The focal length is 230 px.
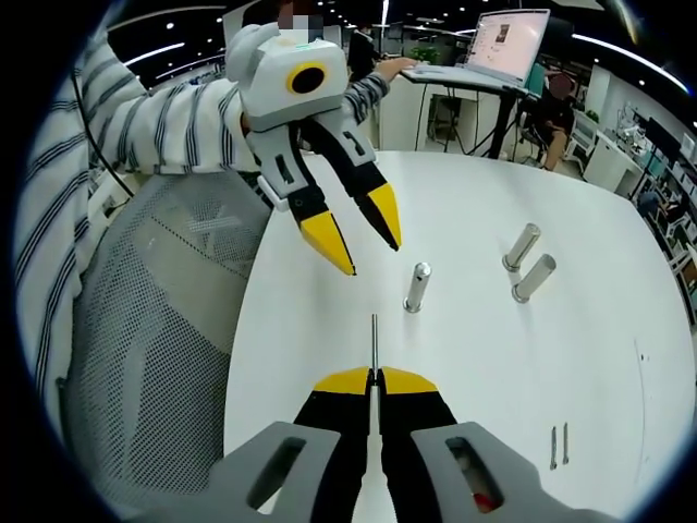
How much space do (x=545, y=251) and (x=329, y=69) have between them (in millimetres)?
342

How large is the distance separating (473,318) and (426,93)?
1.812 meters

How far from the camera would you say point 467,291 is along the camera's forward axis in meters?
0.231

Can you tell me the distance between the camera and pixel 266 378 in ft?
0.608

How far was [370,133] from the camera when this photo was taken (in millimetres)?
2311

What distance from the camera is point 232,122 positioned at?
0.500 feet

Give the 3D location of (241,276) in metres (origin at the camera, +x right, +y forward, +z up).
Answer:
(-0.160, 0.275, -0.012)

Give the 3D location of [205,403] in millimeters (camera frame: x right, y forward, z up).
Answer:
(-169, 172, -147)

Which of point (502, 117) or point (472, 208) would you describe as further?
point (502, 117)

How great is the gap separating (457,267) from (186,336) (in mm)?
315

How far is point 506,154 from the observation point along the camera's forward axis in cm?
174.9

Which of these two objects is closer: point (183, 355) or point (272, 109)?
point (272, 109)

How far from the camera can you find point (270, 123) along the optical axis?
0.134 meters

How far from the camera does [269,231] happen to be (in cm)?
29.9

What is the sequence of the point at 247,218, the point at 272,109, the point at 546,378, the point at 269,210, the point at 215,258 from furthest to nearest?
the point at 269,210 → the point at 247,218 → the point at 215,258 → the point at 546,378 → the point at 272,109

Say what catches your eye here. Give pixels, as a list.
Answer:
- cotter pin (373,343)
- mesh chair (164,328)

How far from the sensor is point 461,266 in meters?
0.251

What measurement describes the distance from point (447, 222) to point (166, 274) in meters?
0.354
